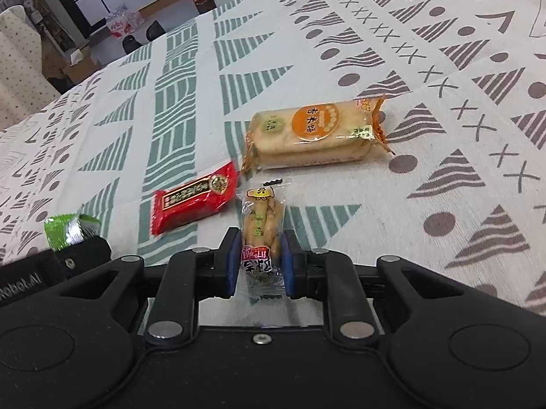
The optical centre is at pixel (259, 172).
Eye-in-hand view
Give me the signed offset of the red candy bar from the camera along each of the axes x right, y up, z backward, in cm.
(-3.6, -2.5, -20.3)
What are the coordinates, in cm, of the green wrapper in a camera-centered frame with axes x right, y up, z backward?
(-11.9, -4.5, -16.6)
